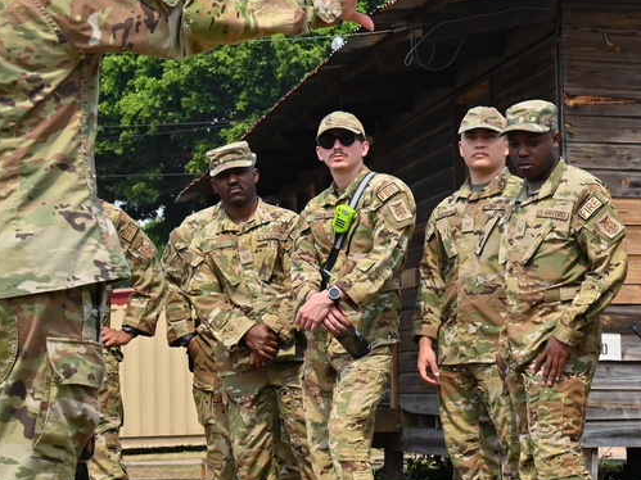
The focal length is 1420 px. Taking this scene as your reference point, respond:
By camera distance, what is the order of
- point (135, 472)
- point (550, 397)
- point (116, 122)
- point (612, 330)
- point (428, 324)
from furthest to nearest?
point (116, 122) → point (135, 472) → point (612, 330) → point (428, 324) → point (550, 397)

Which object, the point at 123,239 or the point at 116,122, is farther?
the point at 116,122

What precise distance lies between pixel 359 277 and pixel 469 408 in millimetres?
1083

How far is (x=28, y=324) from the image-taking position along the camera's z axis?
4.06m

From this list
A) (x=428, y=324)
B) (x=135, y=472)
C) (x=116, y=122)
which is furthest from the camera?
(x=116, y=122)

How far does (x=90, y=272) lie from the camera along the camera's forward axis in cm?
411

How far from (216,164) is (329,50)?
31.5 metres

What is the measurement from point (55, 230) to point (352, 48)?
9.35 meters

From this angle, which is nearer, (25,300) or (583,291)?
(25,300)

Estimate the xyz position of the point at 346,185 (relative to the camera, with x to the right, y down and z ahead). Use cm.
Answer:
(16, -34, 880)

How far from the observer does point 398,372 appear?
55.3 ft

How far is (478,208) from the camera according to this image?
28.5 ft

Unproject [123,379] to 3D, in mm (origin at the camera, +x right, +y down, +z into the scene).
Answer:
(-3343, 2376, 24722)

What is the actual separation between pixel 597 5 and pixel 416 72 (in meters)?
2.99

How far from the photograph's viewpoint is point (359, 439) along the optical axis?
8.00m

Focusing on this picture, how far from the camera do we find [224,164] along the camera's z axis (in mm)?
10008

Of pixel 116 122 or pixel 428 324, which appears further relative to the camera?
pixel 116 122

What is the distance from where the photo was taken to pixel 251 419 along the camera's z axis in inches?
377

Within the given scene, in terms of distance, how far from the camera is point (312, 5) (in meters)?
4.34

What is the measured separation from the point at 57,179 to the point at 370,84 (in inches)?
447

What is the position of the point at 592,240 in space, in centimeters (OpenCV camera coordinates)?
(139, 0, 719)

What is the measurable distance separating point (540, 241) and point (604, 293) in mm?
449

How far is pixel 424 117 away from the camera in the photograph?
54.0 ft
